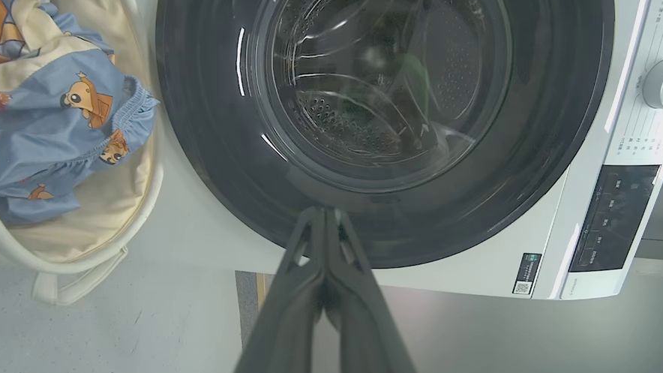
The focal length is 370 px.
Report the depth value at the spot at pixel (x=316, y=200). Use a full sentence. The depth at the spot at pixel (x=316, y=200) is 19.4 inches.
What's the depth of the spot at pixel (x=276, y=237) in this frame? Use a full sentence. From where the picture was taken, the spot at pixel (x=276, y=237) is about 19.1 inches away.
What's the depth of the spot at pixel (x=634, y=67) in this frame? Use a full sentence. The spot at pixel (x=634, y=67) appears at a camera distance of 15.2 inches.
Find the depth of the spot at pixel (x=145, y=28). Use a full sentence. Measured from the camera, the spot at pixel (x=145, y=28) is 17.2 inches away.
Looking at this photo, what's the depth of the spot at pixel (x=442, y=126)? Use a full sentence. From the viewpoint of this photo, the spot at pixel (x=442, y=126) is 17.7 inches away.
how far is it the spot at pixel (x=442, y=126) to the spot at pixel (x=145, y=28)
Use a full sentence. The spot at pixel (x=442, y=126) and the spot at pixel (x=145, y=28) are 15.0 inches apart.
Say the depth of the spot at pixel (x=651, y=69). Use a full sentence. Along the camera's viewing axis, the spot at pixel (x=651, y=69) is 15.1 inches out.
